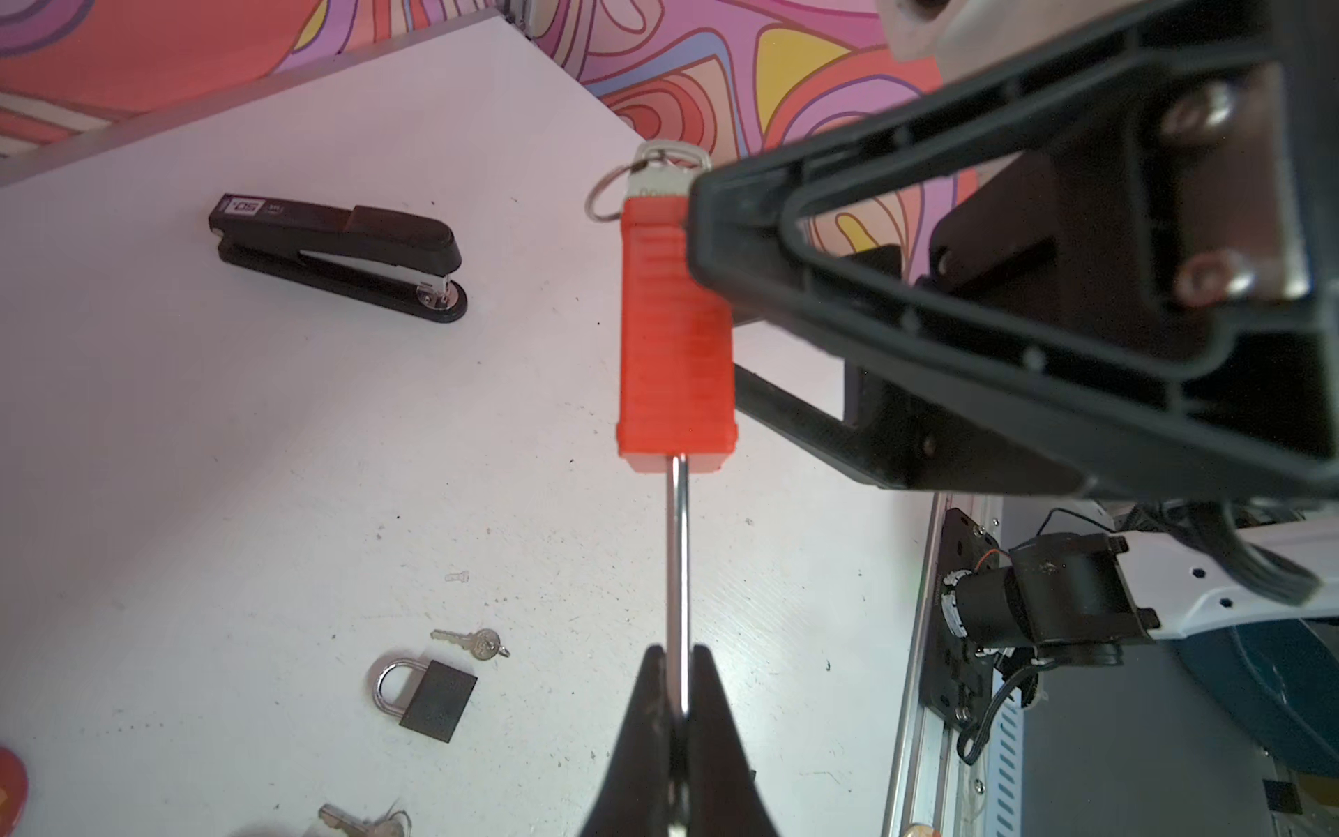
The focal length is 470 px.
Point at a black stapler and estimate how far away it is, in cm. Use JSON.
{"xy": [383, 257], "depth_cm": 31.9}
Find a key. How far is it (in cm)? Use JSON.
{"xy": [481, 643], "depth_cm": 29.0}
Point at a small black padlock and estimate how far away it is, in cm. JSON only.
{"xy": [434, 710], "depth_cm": 25.9}
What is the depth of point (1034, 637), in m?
0.370
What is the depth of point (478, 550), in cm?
31.2
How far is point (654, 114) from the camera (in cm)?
61.4
